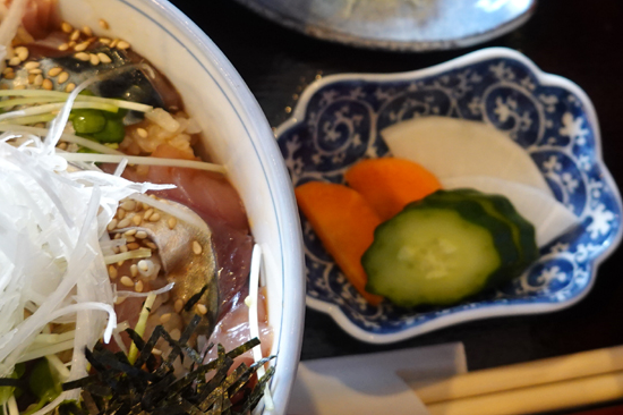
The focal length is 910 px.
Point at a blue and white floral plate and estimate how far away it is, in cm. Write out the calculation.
Location: (462, 96)
Endpoints: (286, 159), (617, 194)
Apparent size = sqrt((617 - 286)^2 + (194 - 159)^2) = 333 px
Actual size: about 9.4 cm
Distance = focal length * actual size / apparent size = 910 * 9.4 / 333 = 25.7 cm
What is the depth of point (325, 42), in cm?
27.6
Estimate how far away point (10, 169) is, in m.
0.17
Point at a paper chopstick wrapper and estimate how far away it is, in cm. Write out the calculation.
Location: (378, 389)
Endpoints: (293, 390), (467, 371)
Apparent size = sqrt((467 - 293)^2 + (390 - 371)^2) = 175 px
Actual size: about 4.4 cm
Distance = focal length * actual size / apparent size = 910 * 4.4 / 175 = 22.9 cm
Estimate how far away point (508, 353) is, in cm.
24.2
